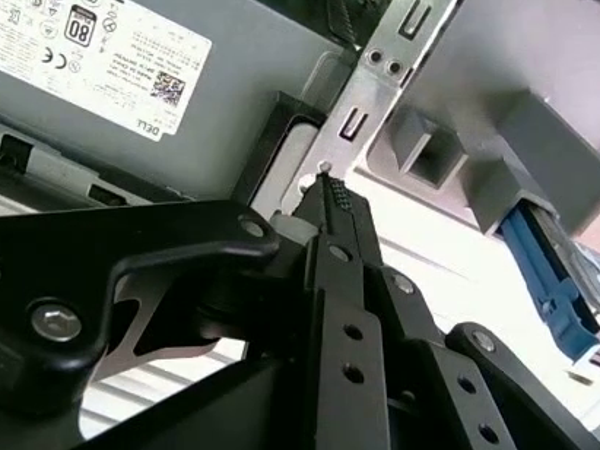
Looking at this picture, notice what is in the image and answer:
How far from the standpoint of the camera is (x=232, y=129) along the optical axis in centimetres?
21.1

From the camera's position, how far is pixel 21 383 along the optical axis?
7.0 cm

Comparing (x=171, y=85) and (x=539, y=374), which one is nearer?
(x=171, y=85)

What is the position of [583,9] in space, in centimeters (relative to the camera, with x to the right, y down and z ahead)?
(15.8, -12.0, 32.8)

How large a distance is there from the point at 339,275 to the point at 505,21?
275 mm

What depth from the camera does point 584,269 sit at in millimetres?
299

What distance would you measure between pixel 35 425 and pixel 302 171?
0.14 metres

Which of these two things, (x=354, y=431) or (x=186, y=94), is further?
(x=186, y=94)

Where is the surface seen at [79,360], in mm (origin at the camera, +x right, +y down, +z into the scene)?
(-28, 17, 72)

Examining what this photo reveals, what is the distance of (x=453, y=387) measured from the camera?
0.09 meters

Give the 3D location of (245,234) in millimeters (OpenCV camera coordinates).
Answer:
(-11, 2, 113)

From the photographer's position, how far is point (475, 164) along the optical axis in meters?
0.38

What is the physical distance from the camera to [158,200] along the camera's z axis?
0.22m

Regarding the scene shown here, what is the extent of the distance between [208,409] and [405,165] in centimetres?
27.6

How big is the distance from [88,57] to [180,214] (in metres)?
0.12

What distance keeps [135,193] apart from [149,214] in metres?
0.11

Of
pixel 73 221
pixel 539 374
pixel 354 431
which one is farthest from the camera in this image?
pixel 539 374

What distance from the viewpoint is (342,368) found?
85 millimetres

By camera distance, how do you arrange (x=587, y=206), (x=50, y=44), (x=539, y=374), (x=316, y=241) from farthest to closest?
(x=539, y=374) → (x=587, y=206) → (x=50, y=44) → (x=316, y=241)

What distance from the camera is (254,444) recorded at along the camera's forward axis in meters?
0.07

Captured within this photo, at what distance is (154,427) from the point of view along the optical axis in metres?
0.07

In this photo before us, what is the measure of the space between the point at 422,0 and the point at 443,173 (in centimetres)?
17.6

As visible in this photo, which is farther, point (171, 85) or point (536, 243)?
point (536, 243)
